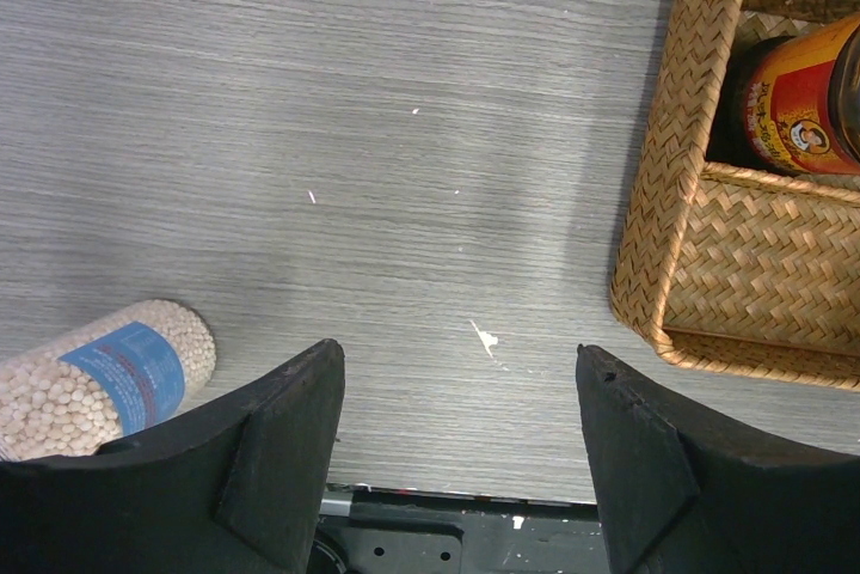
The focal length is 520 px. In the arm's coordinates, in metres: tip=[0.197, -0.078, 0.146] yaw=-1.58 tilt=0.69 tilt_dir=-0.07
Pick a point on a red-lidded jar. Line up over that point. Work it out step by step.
Red-lidded jar: at (848, 96)
Going straight down, the gripper lands at: (449, 277)
Error right in the picture ≈ 0.123 m
Error up in the picture ≈ 0.076 m
Picture right, in the arm's axes = (cos(yaw), sin(yaw)) = (cos(-1.58), sin(-1.58)) = (-0.009, -1.000)
Picture up, in the arm's axes = (-sin(yaw), cos(yaw)) = (1.000, -0.009)
Move = error right * picture right + error up * picture up = 0.123 * (-0.009, -1.000) + 0.076 * (1.000, -0.009) = (0.075, -0.124) m
New position = tip + move = (0.197, -0.078) + (0.075, -0.124) = (0.272, -0.202) m
Distance to move = sqrt(0.075^2 + (-0.124)^2) = 0.145 m
Already lined up (within 0.02 m)? 0.145 >= 0.02, so no
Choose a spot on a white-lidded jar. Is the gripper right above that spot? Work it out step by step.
White-lidded jar: at (103, 383)
Going straight down, the gripper lands at: (449, 277)
Error right in the picture ≈ -0.136 m
Error up in the picture ≈ -0.026 m
Picture right, in the arm's axes = (cos(yaw), sin(yaw)) = (cos(-1.58), sin(-1.58)) = (-0.009, -1.000)
Picture up, in the arm's axes = (-sin(yaw), cos(yaw)) = (1.000, -0.009)
Move = error right * picture right + error up * picture up = -0.136 * (-0.009, -1.000) + (-0.026) * (1.000, -0.009) = (-0.025, 0.136) m
New position = tip + move = (0.197, -0.078) + (-0.025, 0.136) = (0.172, 0.058) m
Distance to move = sqrt((-0.025)^2 + 0.136^2) = 0.138 m
Lined up (within 0.02 m)? 0.138 >= 0.02, so no
